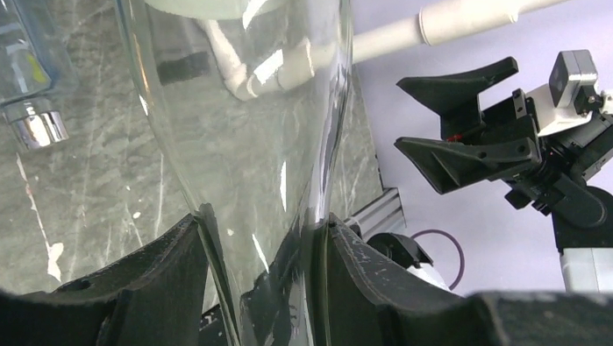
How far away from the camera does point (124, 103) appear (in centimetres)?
37.7

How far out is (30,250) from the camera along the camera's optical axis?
0.986ft

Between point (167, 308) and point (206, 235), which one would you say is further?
point (206, 235)

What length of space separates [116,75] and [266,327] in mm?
340

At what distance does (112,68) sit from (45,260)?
0.632 ft

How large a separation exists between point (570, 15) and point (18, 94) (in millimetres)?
716

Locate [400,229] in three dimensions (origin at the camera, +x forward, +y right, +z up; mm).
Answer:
(831, 202, -123)

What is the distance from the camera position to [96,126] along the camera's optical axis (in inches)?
13.89

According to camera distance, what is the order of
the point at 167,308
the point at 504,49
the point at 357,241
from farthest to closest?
1. the point at 504,49
2. the point at 357,241
3. the point at 167,308

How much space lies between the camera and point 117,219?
361mm

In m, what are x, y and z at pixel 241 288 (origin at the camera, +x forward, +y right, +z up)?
(0.126, -0.022, -0.039)

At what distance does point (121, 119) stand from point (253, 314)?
1.037 ft

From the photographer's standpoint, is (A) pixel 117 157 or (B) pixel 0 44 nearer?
(B) pixel 0 44

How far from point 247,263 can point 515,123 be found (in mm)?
358

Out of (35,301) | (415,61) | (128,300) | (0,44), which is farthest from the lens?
(415,61)

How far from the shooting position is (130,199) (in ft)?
1.221

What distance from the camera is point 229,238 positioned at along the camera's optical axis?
0.414 feet

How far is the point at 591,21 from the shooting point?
58.4cm

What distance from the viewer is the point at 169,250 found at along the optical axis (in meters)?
0.096

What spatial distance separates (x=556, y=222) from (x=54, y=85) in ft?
1.583

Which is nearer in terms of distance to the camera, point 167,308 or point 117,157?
point 167,308

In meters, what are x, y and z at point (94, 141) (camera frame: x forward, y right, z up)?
(0.350, -0.204, 0.030)

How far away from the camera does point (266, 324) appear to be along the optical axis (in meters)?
0.127
